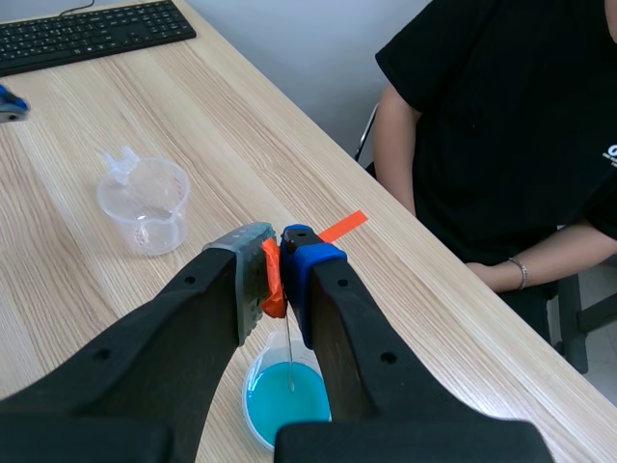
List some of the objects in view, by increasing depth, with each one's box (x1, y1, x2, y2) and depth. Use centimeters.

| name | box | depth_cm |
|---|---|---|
| cup with blue liquid | [242, 332, 331, 450] | 37.6 |
| clear plastic cup | [96, 148, 190, 256] | 47.4 |
| orange tape strip | [318, 210, 367, 242] | 53.6 |
| black keyboard | [0, 0, 196, 77] | 60.6 |
| black chair | [355, 105, 617, 374] | 121.7 |

